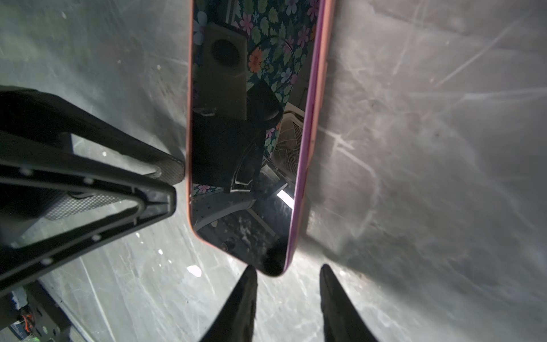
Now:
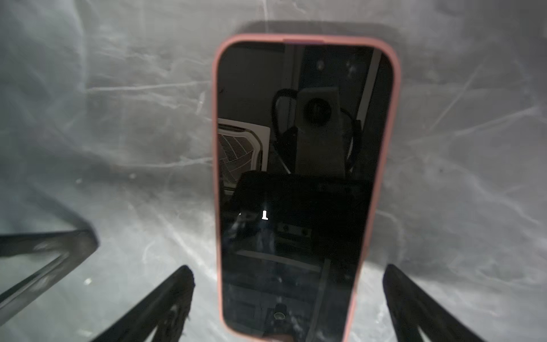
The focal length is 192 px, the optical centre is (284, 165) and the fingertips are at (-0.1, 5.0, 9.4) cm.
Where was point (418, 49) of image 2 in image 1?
out of view
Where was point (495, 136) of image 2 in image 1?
[509, 110]
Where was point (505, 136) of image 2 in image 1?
[521, 112]
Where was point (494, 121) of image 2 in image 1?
[513, 92]
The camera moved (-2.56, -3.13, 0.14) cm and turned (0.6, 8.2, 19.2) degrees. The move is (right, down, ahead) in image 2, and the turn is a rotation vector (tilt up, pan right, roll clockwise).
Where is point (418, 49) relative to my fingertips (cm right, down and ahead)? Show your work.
Match in image 1: out of view, so can't triangulate
Depth ~ 7.6 cm
Right of the camera ~ 5.3 cm
Down from the camera ~ -4.3 cm
Offset = (right, down, depth) - fingertips = (5.3, -4.3, 7.6) - (-0.1, 5.0, 9.4) = (5.4, -9.3, -1.8) cm
Between the fingers? no
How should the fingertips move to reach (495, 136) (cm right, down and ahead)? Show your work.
Match in image 1: (509, 110)
Lens distortion: small
Without the rotation = (509, 110) rotated by (-0.6, -8.2, -19.2) degrees = (428, 62)
Disparity in y = 62 - 136 = -74 px
Pixels from centre = 62 - 165 = -103 px
Depth = (focal length * move down - pixels from centre * move ahead) / disparity = (192 * (-3.13) - (-103) * 0.14) / (-74) = (-600.96 - (-14.42)) / (-74) = -586.54 / (-74) = 7.9 cm
Right of the camera = (x - centre x) * depth / focal length = (495 - 284) * 7.9 / 192 = 8.7 cm
Down from the camera = (y - centre y) * depth / focal length = (136 - 165) * 7.9 / 192 = -1.2 cm
Offset = (right, down, depth) - fingertips = (8.7, -1.2, 7.9) - (-0.1, 5.0, 9.4) = (8.8, -6.2, -1.5) cm
Between the fingers? no
